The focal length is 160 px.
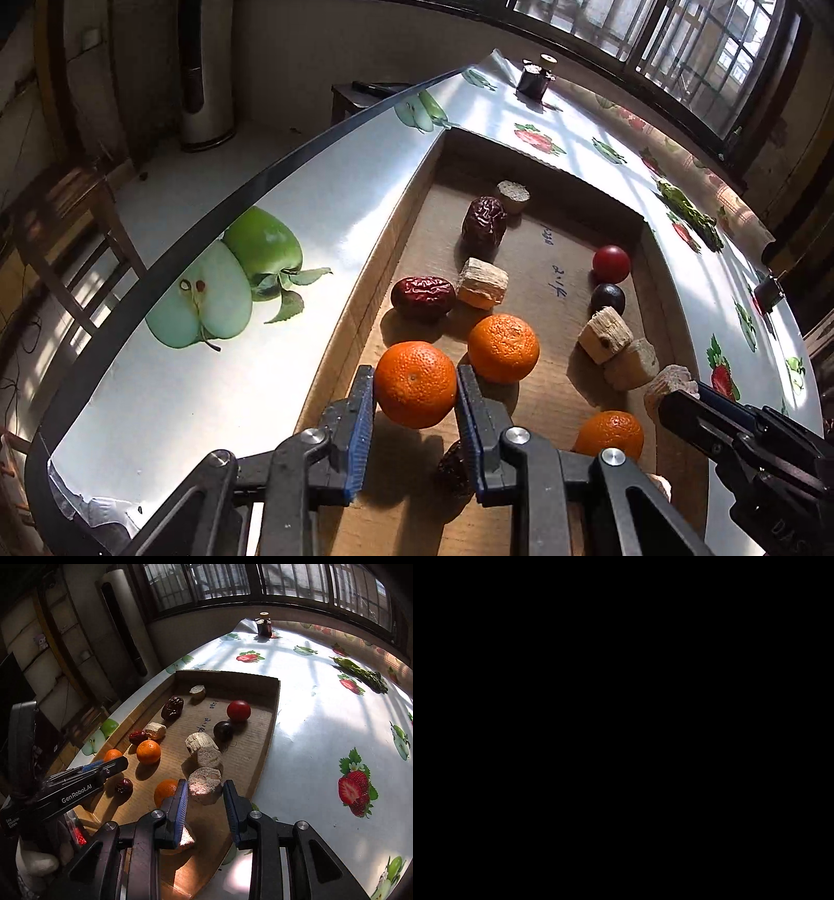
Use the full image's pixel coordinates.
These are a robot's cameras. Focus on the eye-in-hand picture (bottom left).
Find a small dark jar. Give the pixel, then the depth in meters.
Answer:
(263, 626), 0.426 meters

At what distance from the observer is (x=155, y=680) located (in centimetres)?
31.5

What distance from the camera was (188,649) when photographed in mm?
1474

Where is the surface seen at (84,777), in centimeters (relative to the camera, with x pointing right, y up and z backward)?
(-9.9, -2.9, -10.3)

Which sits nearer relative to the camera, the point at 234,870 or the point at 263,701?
the point at 234,870

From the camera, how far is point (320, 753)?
15.7cm

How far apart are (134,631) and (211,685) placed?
1683mm

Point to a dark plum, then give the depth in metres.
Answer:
(223, 730), 0.186 metres

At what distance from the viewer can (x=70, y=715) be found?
1.377 metres

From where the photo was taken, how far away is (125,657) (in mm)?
1520

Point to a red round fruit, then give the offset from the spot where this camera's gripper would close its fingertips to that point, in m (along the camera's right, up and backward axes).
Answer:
(238, 710), offset (0.043, 0.077, -0.067)

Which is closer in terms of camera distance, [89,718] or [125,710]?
[125,710]

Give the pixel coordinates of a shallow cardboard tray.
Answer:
(274, 719)

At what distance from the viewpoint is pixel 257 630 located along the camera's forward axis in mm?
466

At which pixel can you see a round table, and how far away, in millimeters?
(322,724), 180 millimeters

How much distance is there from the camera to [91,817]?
151 millimetres

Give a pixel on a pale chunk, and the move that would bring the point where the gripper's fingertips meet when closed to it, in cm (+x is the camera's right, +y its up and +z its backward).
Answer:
[205,784], offset (0.0, 0.5, 1.2)

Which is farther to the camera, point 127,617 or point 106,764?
point 127,617

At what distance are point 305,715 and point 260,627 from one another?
0.452 metres

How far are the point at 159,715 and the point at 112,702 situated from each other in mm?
1865

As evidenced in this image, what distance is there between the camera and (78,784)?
0.093 metres

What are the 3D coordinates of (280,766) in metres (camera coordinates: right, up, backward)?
(0.086, -0.027, -0.163)

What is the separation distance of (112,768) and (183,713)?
139 millimetres
